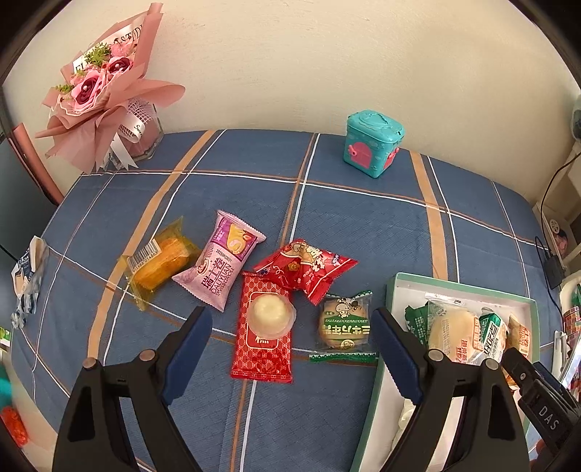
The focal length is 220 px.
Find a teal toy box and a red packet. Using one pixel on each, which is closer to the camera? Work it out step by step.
Teal toy box: at (374, 136), depth: about 27.5 cm
Red packet: at (309, 269), depth: about 19.9 cm
Depths: 19.9 < 27.5
Closer: red packet
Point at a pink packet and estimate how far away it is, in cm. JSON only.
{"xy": [208, 281], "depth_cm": 21.8}
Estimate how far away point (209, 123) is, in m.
0.45
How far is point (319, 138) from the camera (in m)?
0.40
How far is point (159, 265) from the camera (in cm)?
21.9
